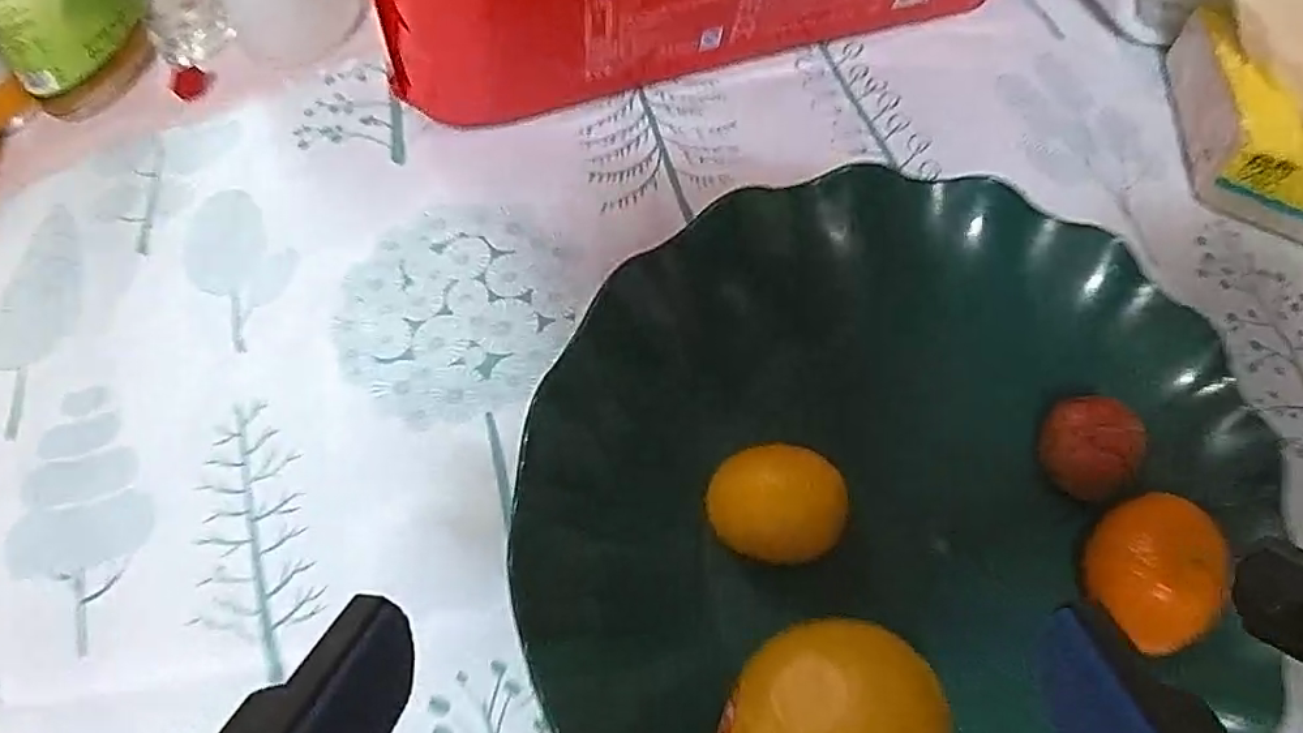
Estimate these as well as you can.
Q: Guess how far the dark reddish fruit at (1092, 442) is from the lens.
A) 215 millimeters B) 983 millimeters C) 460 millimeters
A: A
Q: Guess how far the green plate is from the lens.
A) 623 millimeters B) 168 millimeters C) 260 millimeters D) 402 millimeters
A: C
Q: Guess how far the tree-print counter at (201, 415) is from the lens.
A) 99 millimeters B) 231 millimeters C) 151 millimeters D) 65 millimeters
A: B
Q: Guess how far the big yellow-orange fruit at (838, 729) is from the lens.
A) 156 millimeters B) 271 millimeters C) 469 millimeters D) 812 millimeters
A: A
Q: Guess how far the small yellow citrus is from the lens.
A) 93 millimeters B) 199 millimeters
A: B
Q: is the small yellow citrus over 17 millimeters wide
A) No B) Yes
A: B
